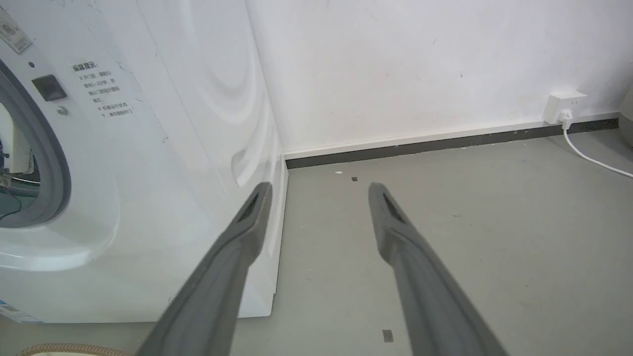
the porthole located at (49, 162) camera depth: 0.260 m
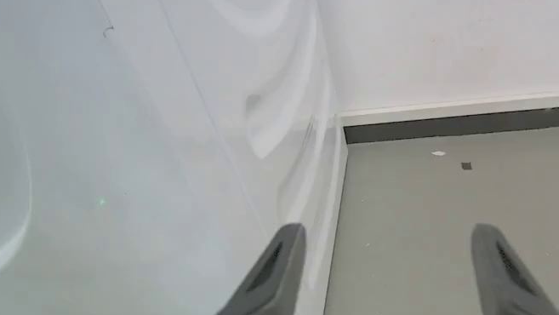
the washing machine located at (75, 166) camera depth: 0.284 m
